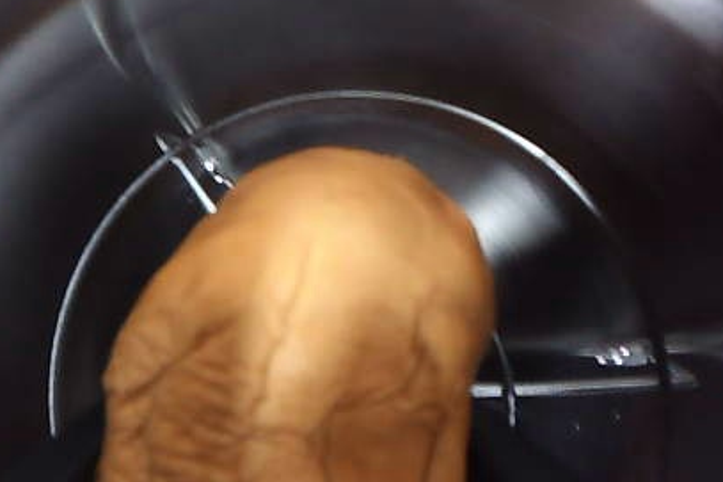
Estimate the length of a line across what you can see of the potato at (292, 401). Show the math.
Real span ≈ 4.6 cm
Opposite edges: (104, 399), (468, 404)
Apparent span = √((468 − 104)² + (404 − 399)²) = 364 px
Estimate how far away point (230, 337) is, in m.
0.093
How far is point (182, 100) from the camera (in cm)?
15.7
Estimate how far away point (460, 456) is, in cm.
9.6
